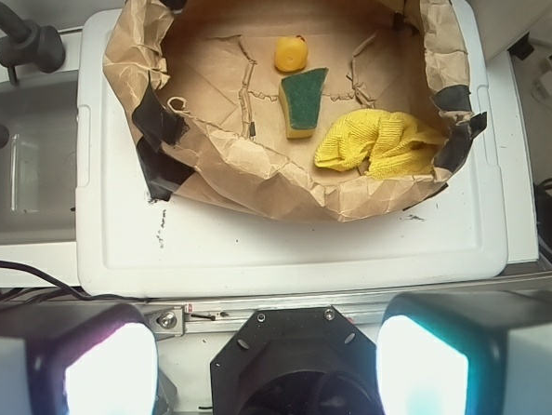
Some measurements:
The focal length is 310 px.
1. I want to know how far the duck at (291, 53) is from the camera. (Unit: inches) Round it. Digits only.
12
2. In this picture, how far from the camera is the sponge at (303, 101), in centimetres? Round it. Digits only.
29
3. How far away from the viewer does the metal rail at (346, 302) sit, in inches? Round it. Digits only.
12
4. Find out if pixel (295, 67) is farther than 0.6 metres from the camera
No.
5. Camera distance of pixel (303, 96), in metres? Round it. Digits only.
0.29
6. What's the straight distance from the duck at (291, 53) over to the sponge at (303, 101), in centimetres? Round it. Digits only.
5
